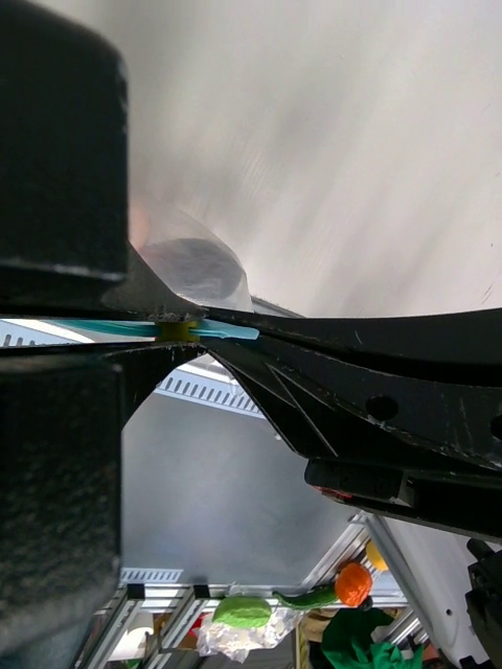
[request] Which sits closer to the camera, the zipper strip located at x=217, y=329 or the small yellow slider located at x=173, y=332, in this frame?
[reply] Closer: the small yellow slider
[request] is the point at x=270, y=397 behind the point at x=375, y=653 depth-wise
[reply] No
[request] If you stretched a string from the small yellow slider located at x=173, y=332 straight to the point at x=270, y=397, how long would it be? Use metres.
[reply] That's roughly 0.073 m.
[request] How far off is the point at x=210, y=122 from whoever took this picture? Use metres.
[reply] That's 0.370 m.
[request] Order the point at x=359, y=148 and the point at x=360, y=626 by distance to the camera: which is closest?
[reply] The point at x=359, y=148, it seems.
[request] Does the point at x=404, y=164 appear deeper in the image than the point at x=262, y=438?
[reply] No
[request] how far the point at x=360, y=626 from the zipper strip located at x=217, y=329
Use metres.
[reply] About 1.393 m, straight-line.
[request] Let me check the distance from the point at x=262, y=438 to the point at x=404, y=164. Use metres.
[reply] Looks like 0.394 m.
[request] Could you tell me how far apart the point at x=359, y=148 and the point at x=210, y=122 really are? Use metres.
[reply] I'd say 0.157 m.
